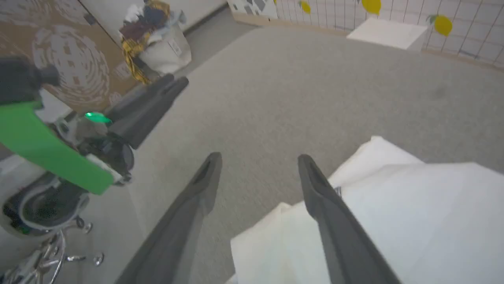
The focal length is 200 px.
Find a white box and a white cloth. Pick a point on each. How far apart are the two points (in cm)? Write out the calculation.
White box: pixel (401, 36), depth ≈ 63.7 cm
White cloth: pixel (426, 207), depth ≈ 16.1 cm
Difference in the image plane ≈ 54.7 cm
Depth difference = 63.7 - 16.1 = 47.6 cm
Distance = sqrt(difference in the image plane^2 + depth difference^2) = sqrt(54.7^2 + 47.6^2) = 72.5 cm
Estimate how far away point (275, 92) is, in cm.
31.9
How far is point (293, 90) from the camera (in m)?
0.307
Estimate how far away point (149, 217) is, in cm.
26.2
